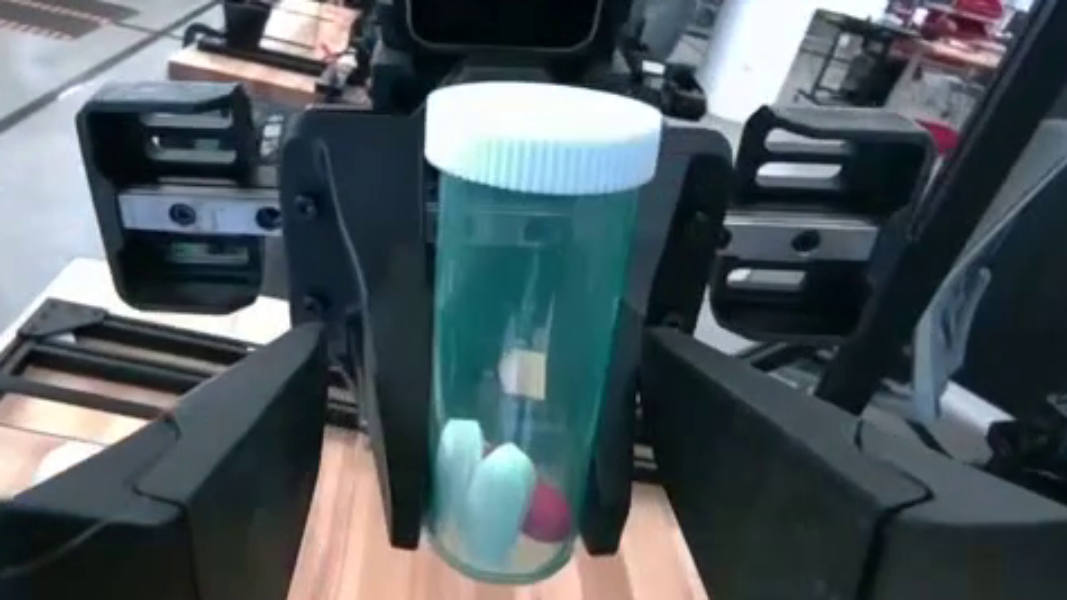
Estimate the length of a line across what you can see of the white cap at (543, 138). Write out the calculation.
Real size ≈ 2.7 cm
Edges: (426, 127), (657, 150)
Size in pixels = √((657 − 426)² + (150 − 127)²) = 232 px
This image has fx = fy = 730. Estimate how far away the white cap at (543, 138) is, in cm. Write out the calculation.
Distance = focal length × real size / size in pixels = 730 × 2.7 / 232 = 8.5 cm
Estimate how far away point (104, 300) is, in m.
0.759
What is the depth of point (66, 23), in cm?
431.7
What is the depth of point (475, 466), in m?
0.097
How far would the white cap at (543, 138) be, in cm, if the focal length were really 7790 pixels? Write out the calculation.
Distance = focal length × real size / size in pixels = 7790 × 2.7 / 232 = 90.7 cm
